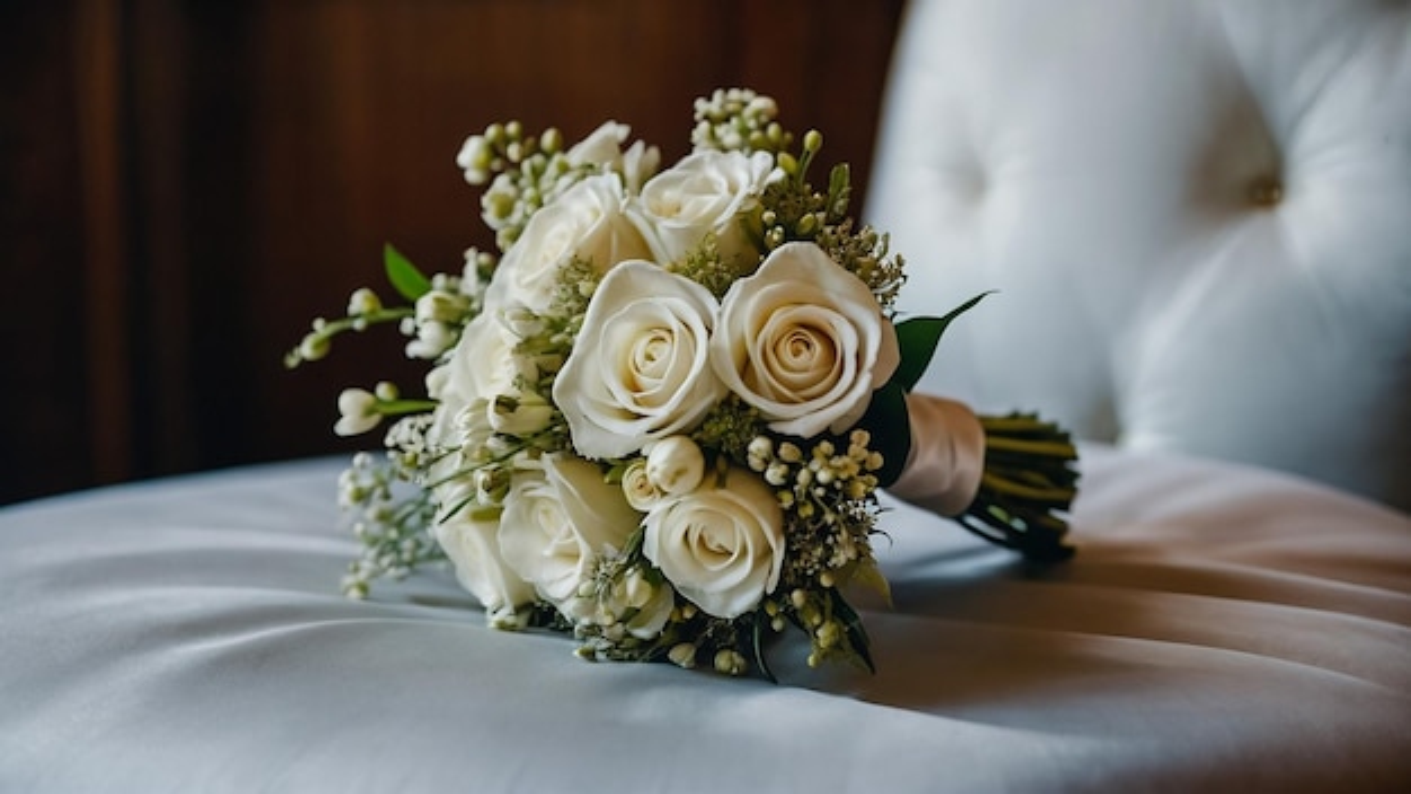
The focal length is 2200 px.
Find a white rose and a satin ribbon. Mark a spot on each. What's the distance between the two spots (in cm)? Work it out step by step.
White rose: pixel (639, 362), depth ≈ 72.7 cm
Satin ribbon: pixel (941, 456), depth ≈ 84.2 cm
Difference in the image plane ≈ 11.7 cm
Depth difference = 84.2 - 72.7 = 11.5 cm
Total distance = sqrt(difference in the image plane^2 + depth difference^2) = sqrt(11.7^2 + 11.5^2) = 16.4 cm
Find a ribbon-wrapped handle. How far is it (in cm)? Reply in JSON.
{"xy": [992, 474], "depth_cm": 91.5}
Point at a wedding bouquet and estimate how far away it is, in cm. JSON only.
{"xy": [672, 402], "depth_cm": 71.3}
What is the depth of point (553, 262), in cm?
78.2
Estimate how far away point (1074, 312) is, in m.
1.139
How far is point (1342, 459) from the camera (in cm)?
105.0
